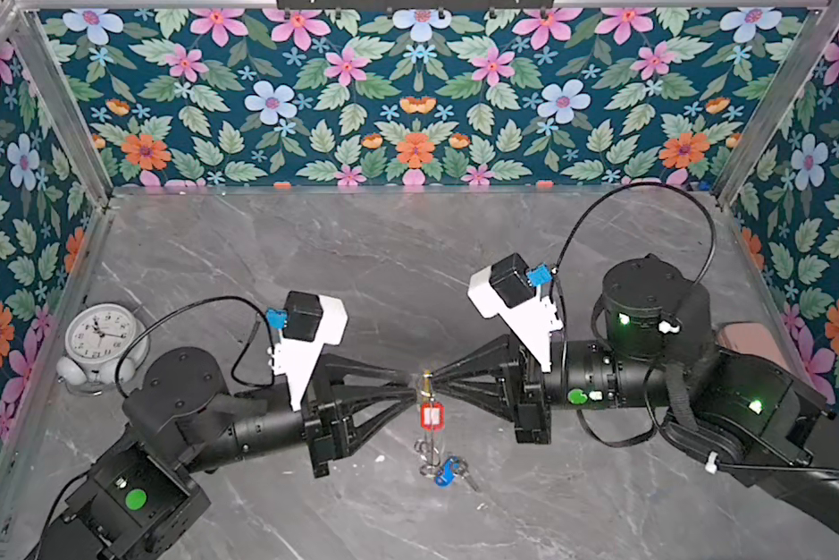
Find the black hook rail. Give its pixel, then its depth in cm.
(388, 0), 93.3 cm
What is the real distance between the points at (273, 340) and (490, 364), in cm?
17.9
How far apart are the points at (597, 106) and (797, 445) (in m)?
0.790
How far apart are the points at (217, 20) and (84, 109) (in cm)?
31.6
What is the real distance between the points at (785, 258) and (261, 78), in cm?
93.3
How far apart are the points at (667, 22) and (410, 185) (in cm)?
51.5
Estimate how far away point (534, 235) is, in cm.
117.3
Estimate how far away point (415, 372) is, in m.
0.999
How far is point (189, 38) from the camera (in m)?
1.022
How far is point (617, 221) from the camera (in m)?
1.191
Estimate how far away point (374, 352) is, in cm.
104.0
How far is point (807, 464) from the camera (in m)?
0.439
